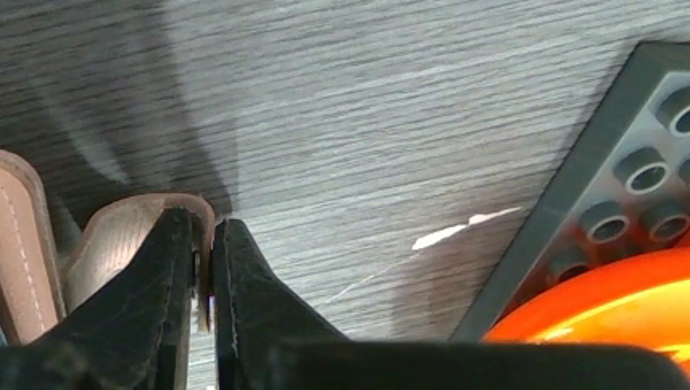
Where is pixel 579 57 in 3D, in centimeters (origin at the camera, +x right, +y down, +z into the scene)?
(4.5, -2.7, 14.5)

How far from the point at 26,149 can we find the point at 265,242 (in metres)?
0.059

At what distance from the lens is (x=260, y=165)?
14.3cm

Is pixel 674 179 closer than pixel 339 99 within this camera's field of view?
No

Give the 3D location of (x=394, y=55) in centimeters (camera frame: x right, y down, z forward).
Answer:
(0.9, -2.6, 13.2)

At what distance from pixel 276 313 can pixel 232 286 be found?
0.011 metres

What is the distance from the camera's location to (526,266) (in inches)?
7.11

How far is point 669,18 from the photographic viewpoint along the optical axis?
14.4cm

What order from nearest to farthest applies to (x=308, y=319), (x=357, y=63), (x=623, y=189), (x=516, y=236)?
1. (x=308, y=319)
2. (x=357, y=63)
3. (x=623, y=189)
4. (x=516, y=236)

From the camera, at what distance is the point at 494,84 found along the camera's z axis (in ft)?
0.473

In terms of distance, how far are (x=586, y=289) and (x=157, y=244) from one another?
97mm

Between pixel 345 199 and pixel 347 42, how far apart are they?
0.139 feet

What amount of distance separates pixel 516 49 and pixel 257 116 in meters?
0.051

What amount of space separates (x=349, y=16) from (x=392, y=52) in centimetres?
1.2

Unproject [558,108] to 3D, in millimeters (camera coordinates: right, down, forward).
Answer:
(43, -18, 154)

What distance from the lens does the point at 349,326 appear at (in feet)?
0.648

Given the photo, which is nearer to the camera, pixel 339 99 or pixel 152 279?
pixel 152 279

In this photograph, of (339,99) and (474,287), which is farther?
(474,287)

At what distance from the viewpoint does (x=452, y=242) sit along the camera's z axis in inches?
7.09

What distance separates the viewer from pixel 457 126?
150 millimetres

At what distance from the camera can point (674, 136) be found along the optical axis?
15.4cm

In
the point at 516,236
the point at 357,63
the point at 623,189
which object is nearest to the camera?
the point at 357,63

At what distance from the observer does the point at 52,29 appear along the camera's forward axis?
107 millimetres
